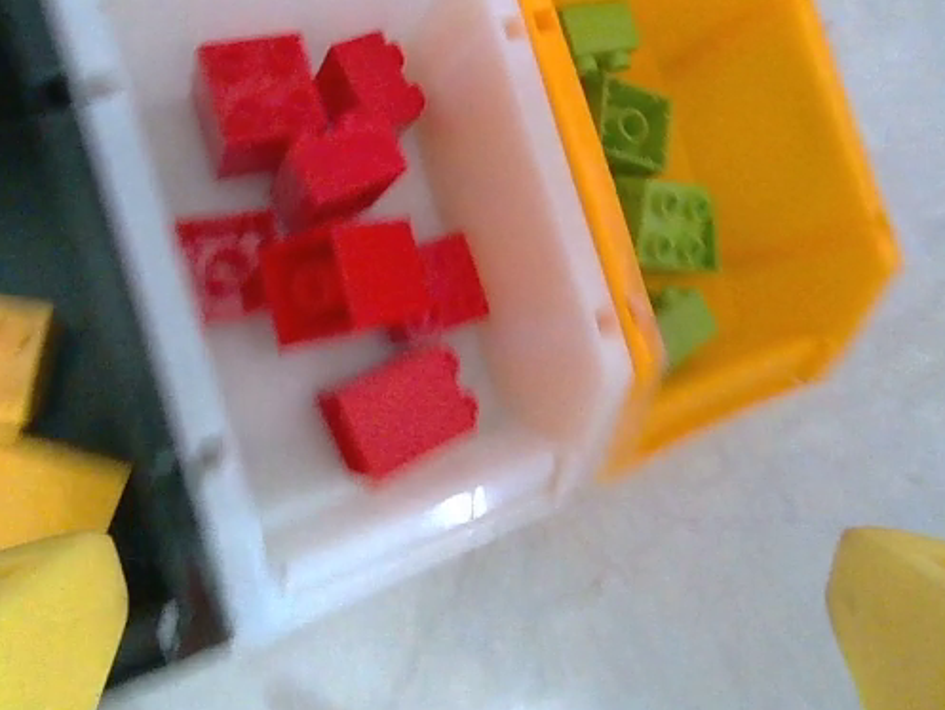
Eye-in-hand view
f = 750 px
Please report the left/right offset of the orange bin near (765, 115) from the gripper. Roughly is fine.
Around 11 centimetres to the right.
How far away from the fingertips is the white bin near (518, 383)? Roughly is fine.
roughly 16 centimetres
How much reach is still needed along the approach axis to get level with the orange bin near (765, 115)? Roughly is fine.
Roughly 22 centimetres.
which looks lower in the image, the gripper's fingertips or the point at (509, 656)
The point at (509, 656) is lower in the image.
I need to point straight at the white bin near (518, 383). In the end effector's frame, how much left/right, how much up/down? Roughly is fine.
Move the gripper 2 centimetres to the right and 7 centimetres down.
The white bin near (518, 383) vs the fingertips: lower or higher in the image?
In the image, the white bin near (518, 383) appears higher than the fingertips.
